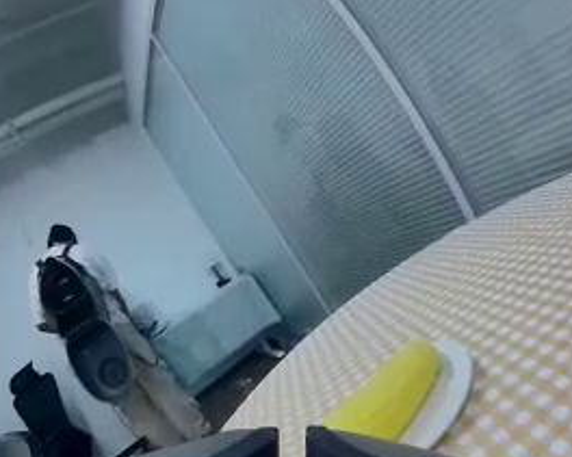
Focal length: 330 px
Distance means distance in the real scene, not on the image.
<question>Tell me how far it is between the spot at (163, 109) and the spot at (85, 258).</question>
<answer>roughly 1.18 m</answer>
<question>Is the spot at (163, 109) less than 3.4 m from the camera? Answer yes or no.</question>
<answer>yes</answer>
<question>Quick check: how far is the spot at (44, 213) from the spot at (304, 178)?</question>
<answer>roughly 2.27 m</answer>
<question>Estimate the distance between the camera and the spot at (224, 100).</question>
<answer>roughly 1.59 m</answer>
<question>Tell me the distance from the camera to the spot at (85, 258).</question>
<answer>roughly 1.64 m</answer>
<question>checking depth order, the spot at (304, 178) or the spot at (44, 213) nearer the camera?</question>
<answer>the spot at (304, 178)</answer>
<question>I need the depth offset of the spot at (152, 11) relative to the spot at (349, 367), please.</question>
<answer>roughly 1.23 m</answer>
